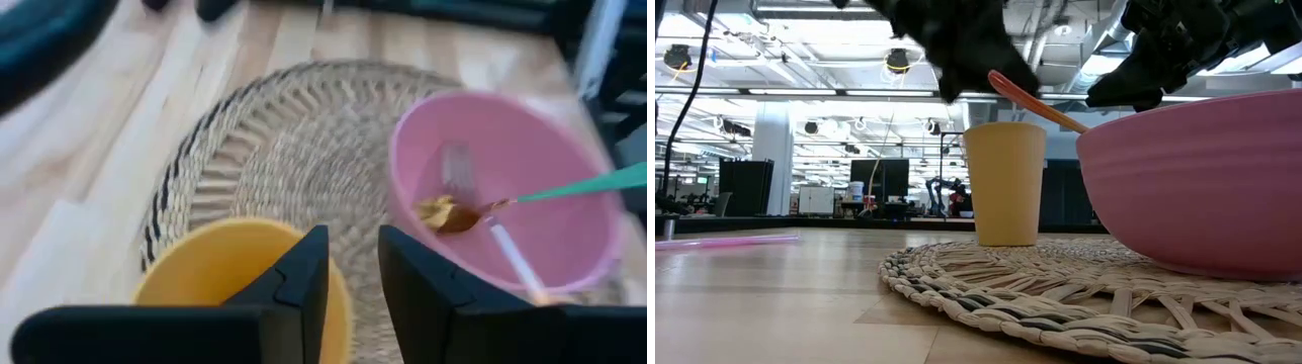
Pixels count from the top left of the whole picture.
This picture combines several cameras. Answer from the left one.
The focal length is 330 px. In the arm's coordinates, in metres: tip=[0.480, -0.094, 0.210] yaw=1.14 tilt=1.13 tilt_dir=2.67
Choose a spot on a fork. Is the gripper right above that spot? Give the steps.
Fork: at (460, 166)
Going straight down, the gripper lands at: (343, 284)
Offset right in the picture ≈ 0.113 m
Offset up in the picture ≈ 0.144 m
Picture right, in the arm's axes = (cos(yaw), sin(yaw)) = (cos(1.14), sin(1.14)) = (0.418, 0.909)
Picture up, in the arm's axes = (-sin(yaw), cos(yaw)) = (-0.909, 0.418)
Move = offset right × picture right + offset up × picture up = 0.113 × (0.418, 0.909) + 0.144 × (-0.909, 0.418) = (-0.084, 0.163) m
New position = tip + move = (0.480, -0.094) + (-0.084, 0.163) = (0.396, 0.069) m
Length of the move = √((-0.084)² + 0.163²) = 0.183 m
Lined up (within 0.02 m)? 0.183 ≥ 0.02, so no
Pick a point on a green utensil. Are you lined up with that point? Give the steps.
Green utensil: at (585, 184)
Going straight down, the gripper lands at: (343, 284)
Offset right in the picture ≈ 0.173 m
Offset up in the picture ≈ 0.093 m
Picture right, in the arm's axes = (cos(yaw), sin(yaw)) = (cos(1.14), sin(1.14)) = (0.418, 0.909)
Picture up, in the arm's axes = (-sin(yaw), cos(yaw)) = (-0.909, 0.418)
Move = offset right × picture right + offset up × picture up = 0.173 × (0.418, 0.909) + 0.093 × (-0.909, 0.418) = (-0.012, 0.196) m
New position = tip + move = (0.480, -0.094) + (-0.012, 0.196) = (0.468, 0.102) m
Length of the move = √((-0.012)² + 0.196²) = 0.196 m
Lined up (within 0.02 m)? 0.196 ≥ 0.02, so no
